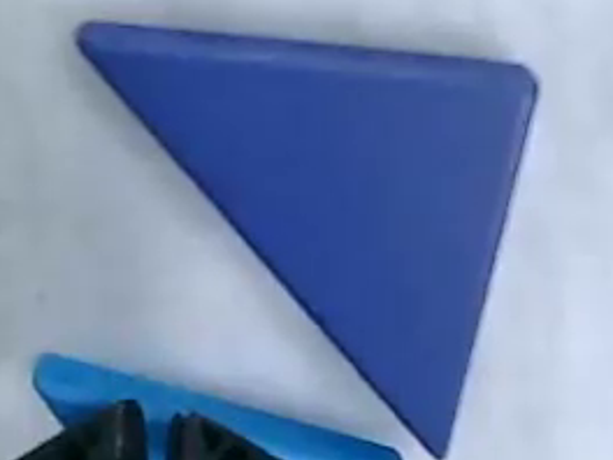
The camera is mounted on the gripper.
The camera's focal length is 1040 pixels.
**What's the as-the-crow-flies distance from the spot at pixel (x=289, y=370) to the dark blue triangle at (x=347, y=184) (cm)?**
2.9

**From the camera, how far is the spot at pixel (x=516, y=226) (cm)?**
12.0

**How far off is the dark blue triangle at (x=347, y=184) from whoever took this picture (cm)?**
11.0

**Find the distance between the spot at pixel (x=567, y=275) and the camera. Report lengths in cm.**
12.3

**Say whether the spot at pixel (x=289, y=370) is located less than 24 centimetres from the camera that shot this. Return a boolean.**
True

